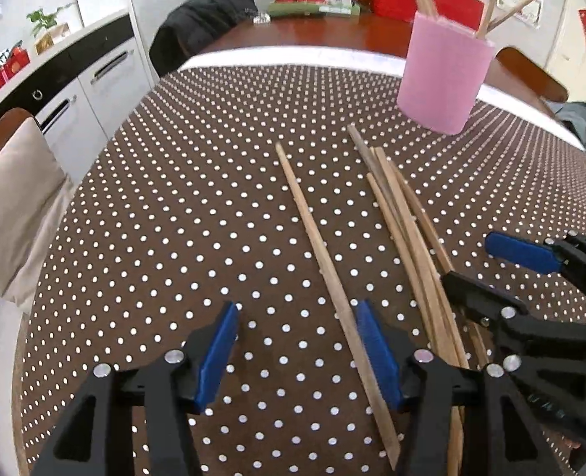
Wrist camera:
Please tell me the depth of the surface at x=432, y=374 as seen from the camera.
6.3 cm

What's the length of the vector from the surface at x=247, y=167 to the surface at x=385, y=76?
24.0 cm

Distance from the surface at x=296, y=419 to the surface at x=134, y=217?
16.1 cm

From the viewpoint of this shot, is the surface at x=247, y=167 under 11 cm away? True or false?
false

the surface at x=385, y=76 vs the surface at x=134, y=217, which is further away
the surface at x=385, y=76

Tell me the distance from the viewpoint to the surface at x=296, y=419.
10.0 cm

